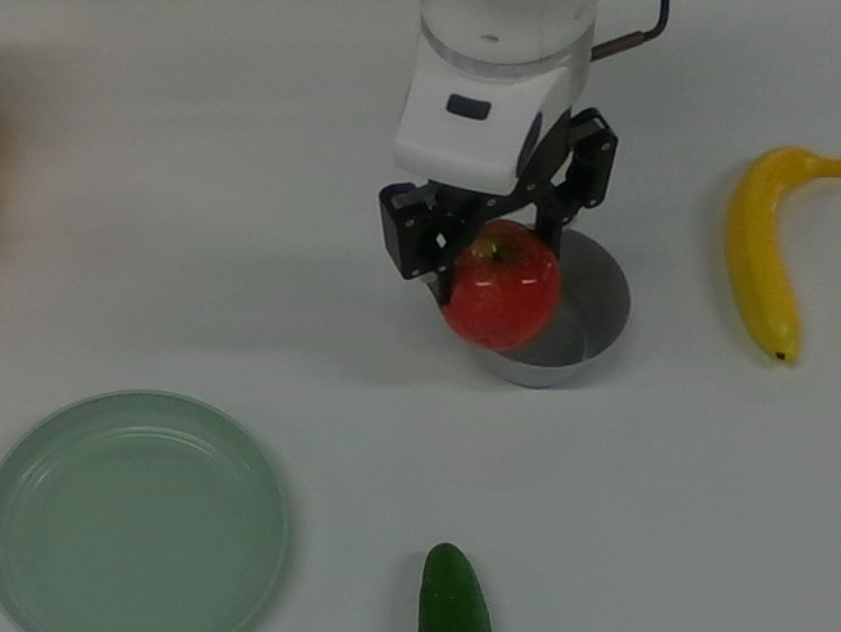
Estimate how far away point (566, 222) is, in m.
0.843
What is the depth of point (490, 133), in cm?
66.4
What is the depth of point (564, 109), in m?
0.723
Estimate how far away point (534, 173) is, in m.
0.747
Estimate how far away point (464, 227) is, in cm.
79.7
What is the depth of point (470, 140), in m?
0.665
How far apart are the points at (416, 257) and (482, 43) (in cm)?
17.5
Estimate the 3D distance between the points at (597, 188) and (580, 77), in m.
0.138
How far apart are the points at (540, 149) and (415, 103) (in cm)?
9.2
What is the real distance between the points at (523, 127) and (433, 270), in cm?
17.4
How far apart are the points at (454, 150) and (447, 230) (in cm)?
14.4
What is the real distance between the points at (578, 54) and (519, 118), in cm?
4.9
